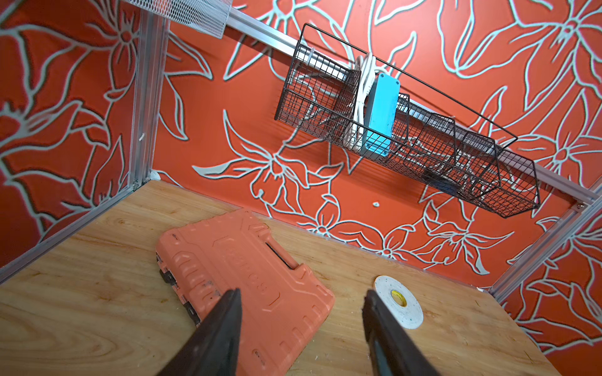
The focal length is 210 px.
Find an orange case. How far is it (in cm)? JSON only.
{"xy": [220, 253], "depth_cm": 35.3}
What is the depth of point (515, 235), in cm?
69.3
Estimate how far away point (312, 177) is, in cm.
58.3
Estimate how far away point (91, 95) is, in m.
0.354
